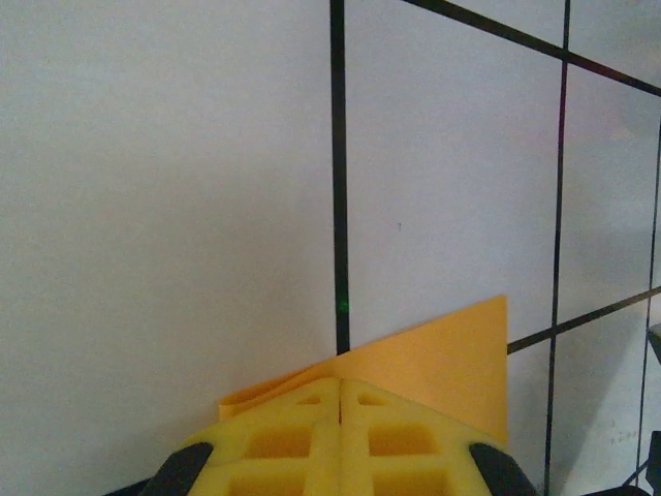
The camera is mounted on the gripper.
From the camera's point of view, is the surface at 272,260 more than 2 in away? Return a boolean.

True

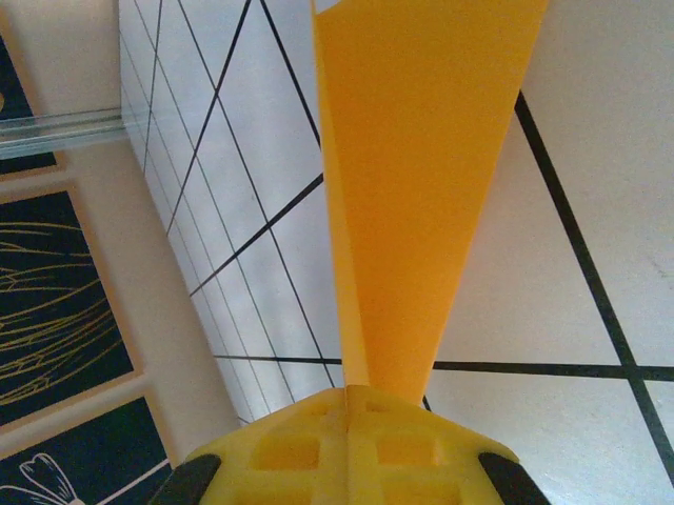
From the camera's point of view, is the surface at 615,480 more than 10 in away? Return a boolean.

False

